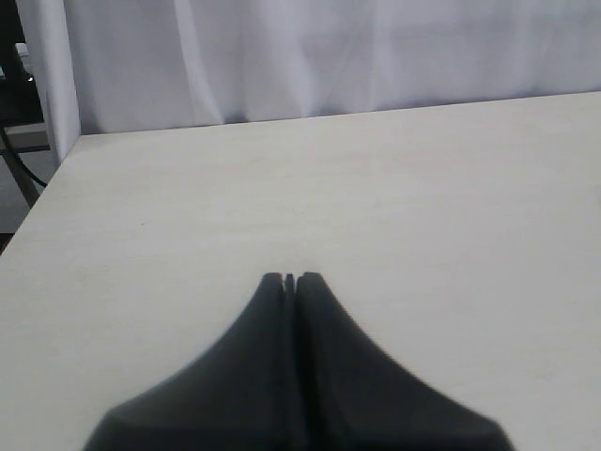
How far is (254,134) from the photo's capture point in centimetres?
64.6

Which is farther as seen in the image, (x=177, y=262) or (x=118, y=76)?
(x=118, y=76)

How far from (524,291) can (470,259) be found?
0.050 m

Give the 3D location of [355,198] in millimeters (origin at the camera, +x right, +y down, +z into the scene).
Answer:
(62, -6, 498)

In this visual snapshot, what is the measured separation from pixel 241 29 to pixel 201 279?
0.355 metres

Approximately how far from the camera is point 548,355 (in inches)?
12.66

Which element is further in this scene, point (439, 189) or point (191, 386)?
point (439, 189)

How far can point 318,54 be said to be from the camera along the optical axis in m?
0.640

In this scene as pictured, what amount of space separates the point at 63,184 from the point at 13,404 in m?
0.307

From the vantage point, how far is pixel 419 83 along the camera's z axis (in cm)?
68.1

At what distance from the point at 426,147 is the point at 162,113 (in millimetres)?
366

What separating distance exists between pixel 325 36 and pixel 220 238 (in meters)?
0.332

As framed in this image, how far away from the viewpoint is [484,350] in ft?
1.076

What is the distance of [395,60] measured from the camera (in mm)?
658

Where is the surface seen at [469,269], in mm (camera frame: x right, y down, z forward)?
(146, 55, 397)

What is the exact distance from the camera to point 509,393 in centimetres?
30.0

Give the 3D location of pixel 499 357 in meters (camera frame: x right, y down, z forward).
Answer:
(0.139, 0.106, 0.323)

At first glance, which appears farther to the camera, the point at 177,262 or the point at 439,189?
the point at 439,189

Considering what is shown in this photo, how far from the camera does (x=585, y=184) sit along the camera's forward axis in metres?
0.497

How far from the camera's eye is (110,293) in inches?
15.67

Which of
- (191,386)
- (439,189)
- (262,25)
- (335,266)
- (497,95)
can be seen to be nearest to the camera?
(191,386)

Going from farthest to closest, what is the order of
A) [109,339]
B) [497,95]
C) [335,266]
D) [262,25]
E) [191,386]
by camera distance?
[497,95] > [262,25] > [335,266] > [109,339] > [191,386]

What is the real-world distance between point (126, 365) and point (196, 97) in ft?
1.351
